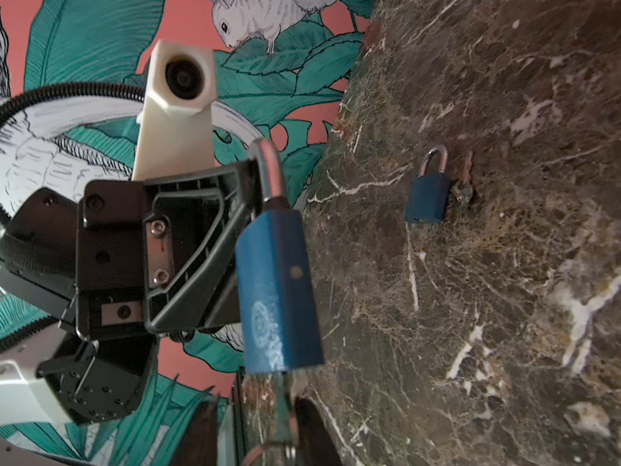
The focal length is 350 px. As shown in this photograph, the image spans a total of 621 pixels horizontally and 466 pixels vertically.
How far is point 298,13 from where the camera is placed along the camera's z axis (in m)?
0.623

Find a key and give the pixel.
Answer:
(287,394)

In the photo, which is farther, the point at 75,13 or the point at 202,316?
the point at 75,13

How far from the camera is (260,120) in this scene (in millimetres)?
638

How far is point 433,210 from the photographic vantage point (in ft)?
0.953

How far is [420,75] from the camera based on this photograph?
0.393 metres

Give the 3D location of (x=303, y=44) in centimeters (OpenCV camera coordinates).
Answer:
(-1.7, -32.0, 63.4)

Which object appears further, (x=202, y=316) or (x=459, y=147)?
(x=459, y=147)

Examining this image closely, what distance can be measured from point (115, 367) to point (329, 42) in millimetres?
613

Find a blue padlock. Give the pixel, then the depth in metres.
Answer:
(276, 286), 0.079 metres

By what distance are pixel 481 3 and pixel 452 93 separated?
77mm

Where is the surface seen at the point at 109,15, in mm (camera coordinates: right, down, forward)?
(-338, -343, 530)

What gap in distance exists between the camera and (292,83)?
0.642 meters

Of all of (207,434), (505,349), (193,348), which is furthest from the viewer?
(193,348)

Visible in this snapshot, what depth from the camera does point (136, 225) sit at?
156mm

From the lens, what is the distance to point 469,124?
11.81 inches

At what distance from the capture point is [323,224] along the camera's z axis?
1.721 ft

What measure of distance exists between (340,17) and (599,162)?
561mm

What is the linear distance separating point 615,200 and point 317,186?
43.1cm
